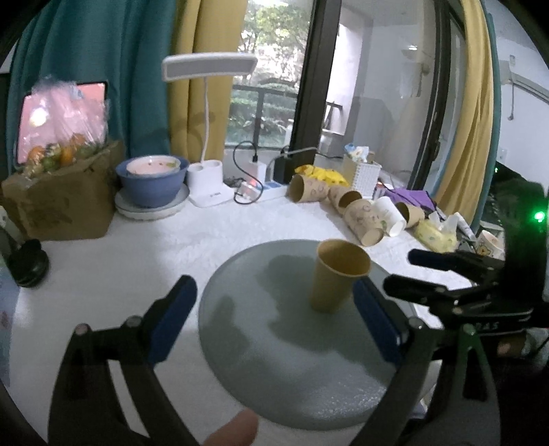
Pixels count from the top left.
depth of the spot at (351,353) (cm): 20.0
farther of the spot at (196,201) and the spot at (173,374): spot at (196,201)
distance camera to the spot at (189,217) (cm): 40.2
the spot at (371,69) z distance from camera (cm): 58.6
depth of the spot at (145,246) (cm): 30.2
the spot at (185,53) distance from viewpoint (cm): 29.6
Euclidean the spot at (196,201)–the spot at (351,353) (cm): 41.3
